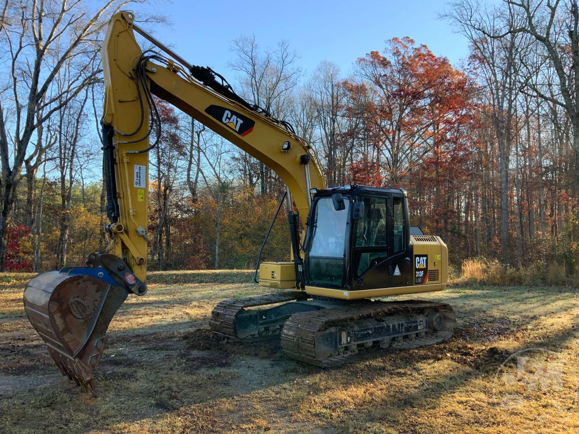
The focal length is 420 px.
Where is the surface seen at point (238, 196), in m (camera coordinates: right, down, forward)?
(-3.52, -1.45, 28.83)

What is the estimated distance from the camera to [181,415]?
416 cm

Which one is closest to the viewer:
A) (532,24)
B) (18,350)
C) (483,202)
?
(18,350)

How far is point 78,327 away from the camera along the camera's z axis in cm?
432

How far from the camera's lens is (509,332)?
25.2ft

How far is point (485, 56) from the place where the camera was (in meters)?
21.9

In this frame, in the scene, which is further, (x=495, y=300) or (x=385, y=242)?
(x=495, y=300)

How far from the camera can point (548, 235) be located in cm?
2173

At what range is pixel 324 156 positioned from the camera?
31938mm

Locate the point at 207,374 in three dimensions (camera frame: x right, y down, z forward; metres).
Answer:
(-1.05, 2.01, 5.34)

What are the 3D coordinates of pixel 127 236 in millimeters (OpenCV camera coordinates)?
(-1966, 241, 5086)

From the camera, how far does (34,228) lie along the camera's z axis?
2536 cm

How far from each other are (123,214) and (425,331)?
211 inches

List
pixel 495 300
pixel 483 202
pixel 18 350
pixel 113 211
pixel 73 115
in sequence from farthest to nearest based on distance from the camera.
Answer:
pixel 483 202 > pixel 73 115 > pixel 495 300 > pixel 18 350 > pixel 113 211

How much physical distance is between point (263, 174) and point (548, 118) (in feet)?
61.1

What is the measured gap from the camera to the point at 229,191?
29.7 meters

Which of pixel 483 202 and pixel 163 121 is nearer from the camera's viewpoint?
pixel 163 121

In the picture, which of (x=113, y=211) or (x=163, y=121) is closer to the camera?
(x=113, y=211)

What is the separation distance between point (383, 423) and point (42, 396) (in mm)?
3573

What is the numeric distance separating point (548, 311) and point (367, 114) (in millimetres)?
16914

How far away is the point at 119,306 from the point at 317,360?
2.59m

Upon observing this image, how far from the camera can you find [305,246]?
673cm

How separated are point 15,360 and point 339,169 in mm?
25664
